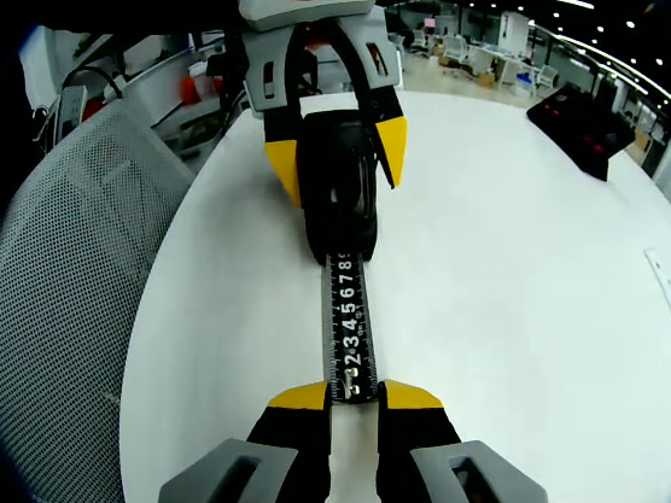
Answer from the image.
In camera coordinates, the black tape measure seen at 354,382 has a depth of 113 millimeters.
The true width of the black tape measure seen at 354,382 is 23 millimeters.
